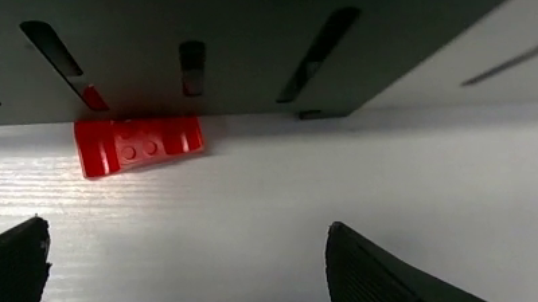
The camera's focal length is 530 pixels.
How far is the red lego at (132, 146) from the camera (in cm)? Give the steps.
Real size ≈ 4.8 cm
Endpoints: (79, 150), (203, 142)
Apparent size = √((203 - 79)² + (150 - 142)²) = 124 px
Distance = focal length × real size / apparent size = 530 × 4.8 / 124 = 20.5 cm
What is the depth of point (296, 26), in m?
0.115
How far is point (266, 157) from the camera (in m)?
0.216
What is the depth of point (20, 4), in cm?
9.8
